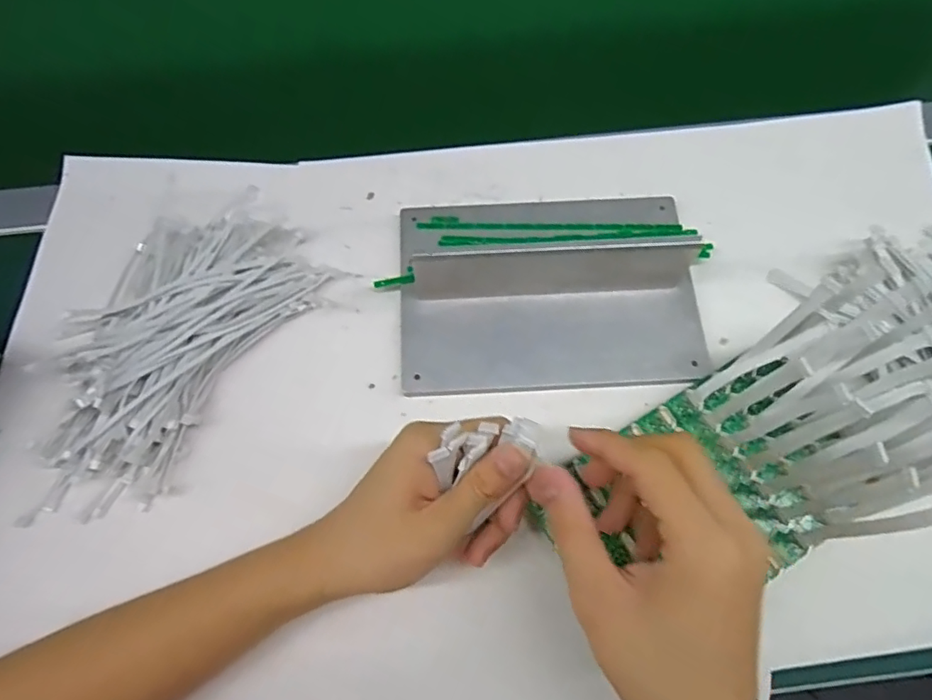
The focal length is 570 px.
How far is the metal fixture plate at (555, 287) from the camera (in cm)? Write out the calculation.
Edge pixels: (401, 306), (695, 292)
Actual span ≈ 19.2 cm
Span in the image = √((695 − 401)² + (306 − 292)²) = 294 px
Distance from the camera = focal length × actual span ÷ span in the image = 570 × 19.2 ÷ 294 = 37.2 cm
